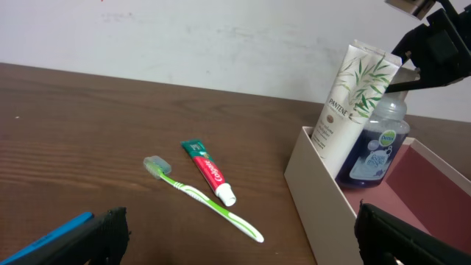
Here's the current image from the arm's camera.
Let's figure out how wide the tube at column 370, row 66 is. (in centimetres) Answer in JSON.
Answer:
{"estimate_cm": 5.1}
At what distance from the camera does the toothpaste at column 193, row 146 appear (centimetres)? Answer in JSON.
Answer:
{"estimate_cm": 37.5}
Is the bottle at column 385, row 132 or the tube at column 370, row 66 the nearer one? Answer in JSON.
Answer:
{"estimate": "tube"}
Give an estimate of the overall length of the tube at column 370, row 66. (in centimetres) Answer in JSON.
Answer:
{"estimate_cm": 12.7}
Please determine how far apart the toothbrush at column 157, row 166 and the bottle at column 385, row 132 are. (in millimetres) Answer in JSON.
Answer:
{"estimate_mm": 294}
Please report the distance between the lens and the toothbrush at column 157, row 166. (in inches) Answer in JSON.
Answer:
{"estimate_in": 12.8}
